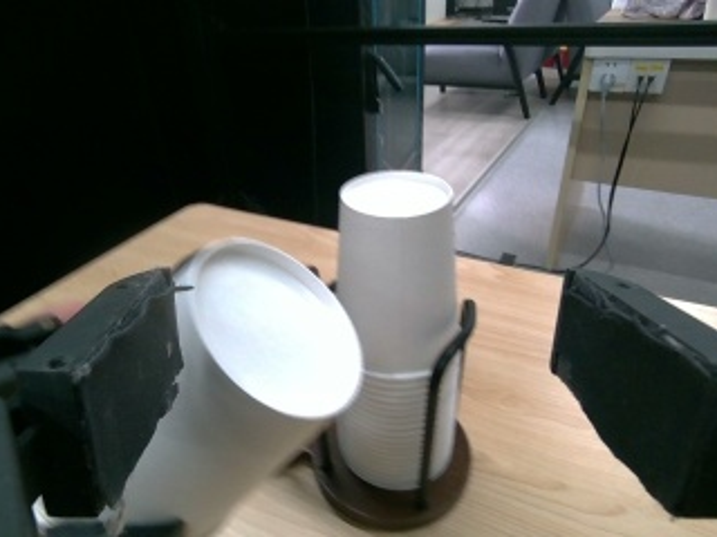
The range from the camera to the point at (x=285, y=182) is 160 cm.
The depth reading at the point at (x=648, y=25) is 94 cm.
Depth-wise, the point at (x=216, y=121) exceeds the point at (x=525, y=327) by 104 cm.
